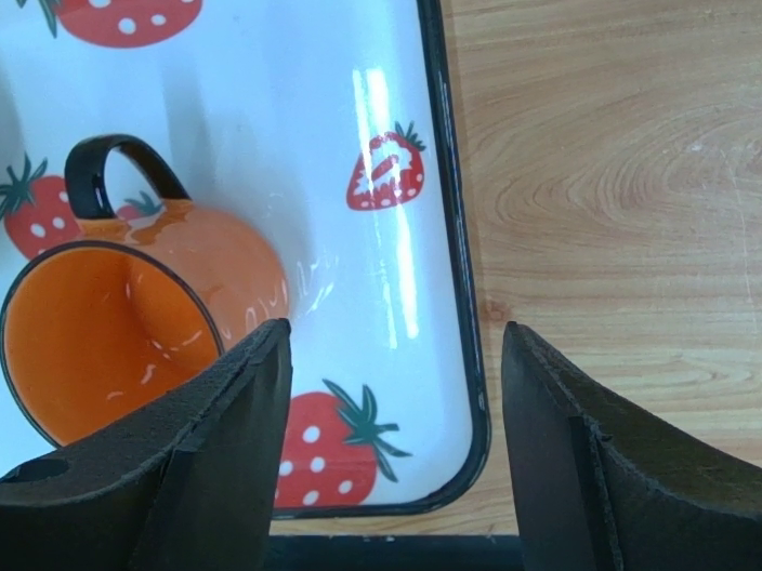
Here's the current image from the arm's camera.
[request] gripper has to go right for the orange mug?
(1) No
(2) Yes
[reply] (1)
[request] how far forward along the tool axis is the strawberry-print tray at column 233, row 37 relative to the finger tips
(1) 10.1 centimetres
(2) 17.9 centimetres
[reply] (2)
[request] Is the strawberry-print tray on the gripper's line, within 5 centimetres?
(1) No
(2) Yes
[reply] (1)
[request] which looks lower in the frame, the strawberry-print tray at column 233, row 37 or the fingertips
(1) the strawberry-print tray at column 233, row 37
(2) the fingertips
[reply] (2)
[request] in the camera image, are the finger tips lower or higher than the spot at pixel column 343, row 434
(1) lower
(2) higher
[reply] (2)
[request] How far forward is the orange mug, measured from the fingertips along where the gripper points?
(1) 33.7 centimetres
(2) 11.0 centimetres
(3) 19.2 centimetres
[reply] (2)
